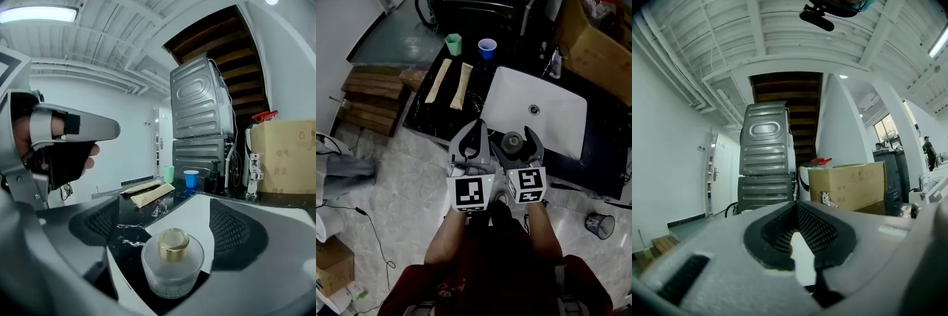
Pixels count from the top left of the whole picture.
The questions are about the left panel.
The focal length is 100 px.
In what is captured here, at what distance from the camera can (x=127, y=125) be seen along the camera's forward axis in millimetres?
2088

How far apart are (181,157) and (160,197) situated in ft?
1.914

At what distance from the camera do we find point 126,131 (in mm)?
2077

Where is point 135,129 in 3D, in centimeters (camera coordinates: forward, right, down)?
(221.5, -54.1, -67.0)

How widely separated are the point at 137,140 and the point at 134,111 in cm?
74.0

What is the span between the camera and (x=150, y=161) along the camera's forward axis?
2.500 meters

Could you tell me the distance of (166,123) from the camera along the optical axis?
2.720 meters

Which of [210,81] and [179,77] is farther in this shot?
[179,77]

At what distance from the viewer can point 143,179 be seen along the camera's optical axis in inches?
93.97

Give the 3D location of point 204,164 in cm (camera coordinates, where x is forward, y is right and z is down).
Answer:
(71.9, 36.6, 5.6)

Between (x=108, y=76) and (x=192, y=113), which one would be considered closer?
(x=192, y=113)

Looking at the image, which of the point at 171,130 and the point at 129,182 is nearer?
the point at 129,182

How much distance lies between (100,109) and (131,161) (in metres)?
1.313

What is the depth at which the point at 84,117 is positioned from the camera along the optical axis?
79mm

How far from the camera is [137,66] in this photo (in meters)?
1.470

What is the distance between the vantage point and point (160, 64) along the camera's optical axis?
56.87 inches

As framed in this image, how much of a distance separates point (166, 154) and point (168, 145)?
0.277m

